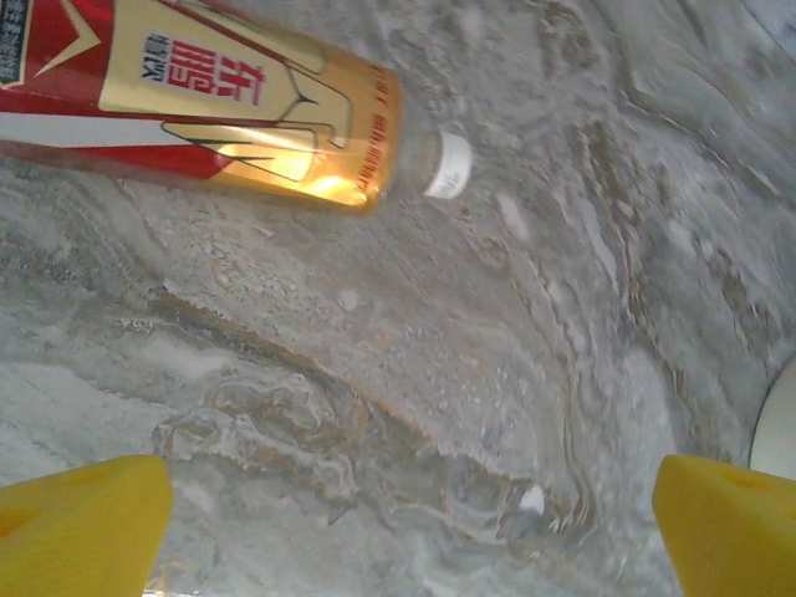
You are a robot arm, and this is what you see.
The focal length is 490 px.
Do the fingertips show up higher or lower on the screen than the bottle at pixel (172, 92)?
lower

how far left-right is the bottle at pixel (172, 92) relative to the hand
left by 7.6 cm

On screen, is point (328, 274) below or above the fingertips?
above

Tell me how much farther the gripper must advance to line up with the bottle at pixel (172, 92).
~9.7 cm

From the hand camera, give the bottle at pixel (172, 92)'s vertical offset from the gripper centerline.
up by 6.5 cm

